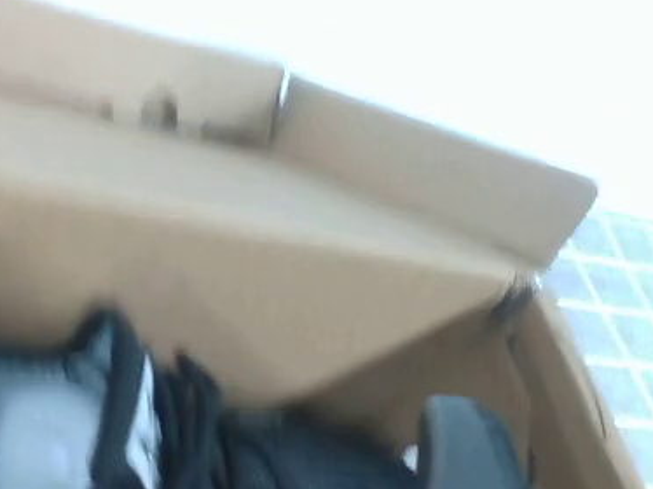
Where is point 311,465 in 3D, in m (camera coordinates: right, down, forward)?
(-0.005, 0.074, 0.354)

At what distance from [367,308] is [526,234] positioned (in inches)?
2.77

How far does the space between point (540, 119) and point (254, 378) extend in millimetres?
324

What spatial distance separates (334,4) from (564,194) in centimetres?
18.1

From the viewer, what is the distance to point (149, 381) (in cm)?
27.3

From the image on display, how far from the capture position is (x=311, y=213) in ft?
1.18

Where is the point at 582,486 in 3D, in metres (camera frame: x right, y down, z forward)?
(0.085, 0.081, 0.359)

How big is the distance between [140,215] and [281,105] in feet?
0.81

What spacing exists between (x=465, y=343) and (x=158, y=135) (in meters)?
0.17

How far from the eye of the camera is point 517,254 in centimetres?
39.9

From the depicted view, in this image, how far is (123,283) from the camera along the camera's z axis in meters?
0.32

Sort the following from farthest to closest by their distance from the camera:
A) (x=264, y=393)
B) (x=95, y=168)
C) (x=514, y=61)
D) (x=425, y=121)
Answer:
1. (x=514, y=61)
2. (x=425, y=121)
3. (x=264, y=393)
4. (x=95, y=168)

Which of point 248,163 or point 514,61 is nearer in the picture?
point 248,163

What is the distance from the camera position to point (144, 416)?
270 mm

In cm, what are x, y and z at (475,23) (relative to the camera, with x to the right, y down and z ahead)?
(7.7, -11.5, 55.7)

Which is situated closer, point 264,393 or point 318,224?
point 318,224

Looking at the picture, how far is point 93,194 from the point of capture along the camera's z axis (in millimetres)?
288

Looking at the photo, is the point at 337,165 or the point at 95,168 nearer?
the point at 95,168

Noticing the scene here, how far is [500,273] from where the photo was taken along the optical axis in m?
0.38

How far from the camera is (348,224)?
1.196 feet

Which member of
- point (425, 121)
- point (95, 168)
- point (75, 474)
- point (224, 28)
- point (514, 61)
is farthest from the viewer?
point (514, 61)

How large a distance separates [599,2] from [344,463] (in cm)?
31.7

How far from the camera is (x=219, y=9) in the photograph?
49.5cm
